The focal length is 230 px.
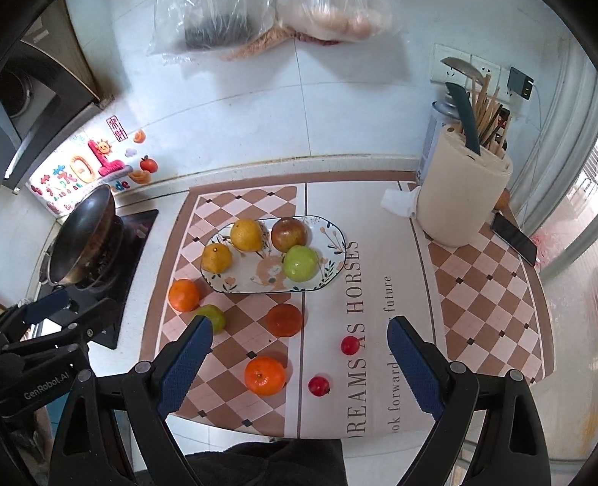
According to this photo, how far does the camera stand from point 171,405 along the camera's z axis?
6.1 centimetres

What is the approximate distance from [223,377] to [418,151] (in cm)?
63.0

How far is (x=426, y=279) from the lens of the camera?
377mm

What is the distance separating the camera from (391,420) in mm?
257

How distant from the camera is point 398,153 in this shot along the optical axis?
1.648 feet

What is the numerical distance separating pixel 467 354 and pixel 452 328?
0.191 feet

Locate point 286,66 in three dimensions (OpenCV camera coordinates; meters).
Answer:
(-0.024, -0.328, 0.344)

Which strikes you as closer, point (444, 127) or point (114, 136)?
point (444, 127)

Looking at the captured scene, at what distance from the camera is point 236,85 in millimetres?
375

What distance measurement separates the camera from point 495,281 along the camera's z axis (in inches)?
13.57

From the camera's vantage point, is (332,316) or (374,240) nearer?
(332,316)

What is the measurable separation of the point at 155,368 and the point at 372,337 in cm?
33.6

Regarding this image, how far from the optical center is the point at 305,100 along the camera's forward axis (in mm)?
408

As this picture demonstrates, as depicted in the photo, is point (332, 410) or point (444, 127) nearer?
point (332, 410)

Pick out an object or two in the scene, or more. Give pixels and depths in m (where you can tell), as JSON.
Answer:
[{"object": "patterned plate", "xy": [335, 238], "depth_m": 0.424}, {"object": "beige utensil holder", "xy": [463, 196], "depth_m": 0.307}, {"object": "phone", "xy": [516, 238]}, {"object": "crumpled tissue", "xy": [398, 203], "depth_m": 0.465}]

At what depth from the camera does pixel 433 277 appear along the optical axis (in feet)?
1.235

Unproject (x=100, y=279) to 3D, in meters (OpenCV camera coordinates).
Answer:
(-0.491, 0.083, 0.419)

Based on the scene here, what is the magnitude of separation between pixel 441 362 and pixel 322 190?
1.596ft
